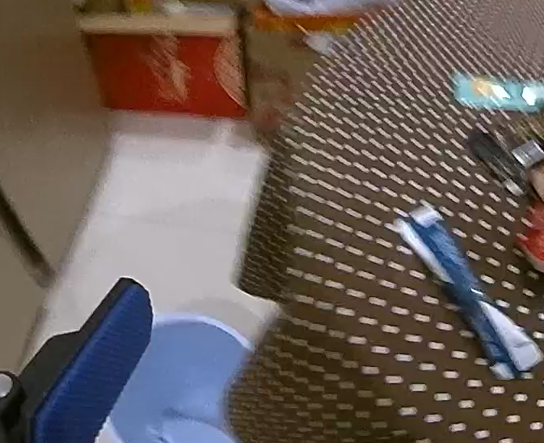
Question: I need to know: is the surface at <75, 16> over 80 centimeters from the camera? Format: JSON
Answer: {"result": true}

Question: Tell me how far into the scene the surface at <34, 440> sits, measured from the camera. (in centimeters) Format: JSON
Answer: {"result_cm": 7.2}

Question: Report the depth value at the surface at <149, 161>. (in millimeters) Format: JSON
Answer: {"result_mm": 1286}

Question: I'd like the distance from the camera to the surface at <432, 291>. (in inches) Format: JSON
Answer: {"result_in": 9.2}

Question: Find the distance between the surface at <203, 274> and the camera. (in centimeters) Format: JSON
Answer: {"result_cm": 107.8}

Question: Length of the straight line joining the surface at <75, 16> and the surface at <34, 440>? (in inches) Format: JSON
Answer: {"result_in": 44.4}

